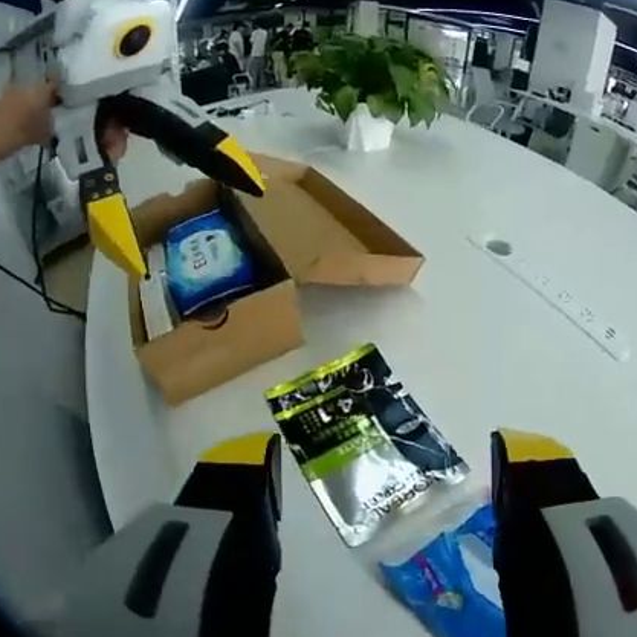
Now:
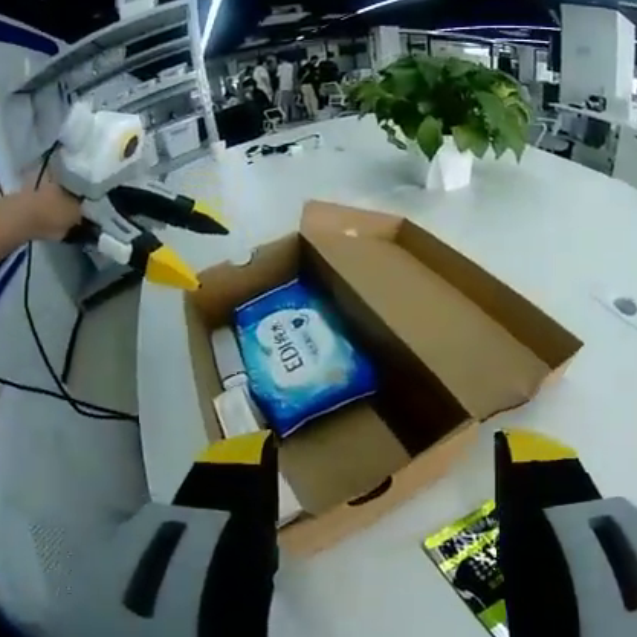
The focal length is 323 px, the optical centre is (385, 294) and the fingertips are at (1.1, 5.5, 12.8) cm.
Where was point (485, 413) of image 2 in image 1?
[303, 279]
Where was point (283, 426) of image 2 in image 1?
[186, 304]
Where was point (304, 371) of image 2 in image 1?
[206, 269]
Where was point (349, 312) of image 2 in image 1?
[246, 230]
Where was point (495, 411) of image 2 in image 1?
[315, 282]
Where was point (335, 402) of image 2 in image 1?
[223, 290]
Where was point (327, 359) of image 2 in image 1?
[223, 261]
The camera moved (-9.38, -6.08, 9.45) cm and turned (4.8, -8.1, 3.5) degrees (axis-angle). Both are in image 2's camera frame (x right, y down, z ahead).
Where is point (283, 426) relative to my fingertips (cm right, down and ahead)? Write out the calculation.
Same point in image 1: (186, 304)
Lens distortion: too large to triangulate
Depth ≈ 25.0 cm
Right of the camera ≈ -8.7 cm
Down from the camera ≈ 11.3 cm
From the fingertips = (right, down, depth) - fingertips = (-8.7, 11.3, 25.0) - (1.1, 5.5, 12.8) = (-9.8, 5.8, 12.2) cm
Between the fingers? no
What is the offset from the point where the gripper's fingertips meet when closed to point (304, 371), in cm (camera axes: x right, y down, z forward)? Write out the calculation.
Same point in image 1: (206, 269)
Lens distortion: too large to triangulate
Depth ≈ 28.5 cm
Right of the camera ≈ -7.4 cm
Down from the camera ≈ 7.1 cm
From the fingertips = (right, down, depth) - fingertips = (-7.4, 7.1, 28.5) - (1.1, 5.5, 12.8) = (-8.5, 1.6, 15.7) cm
Between the fingers? no
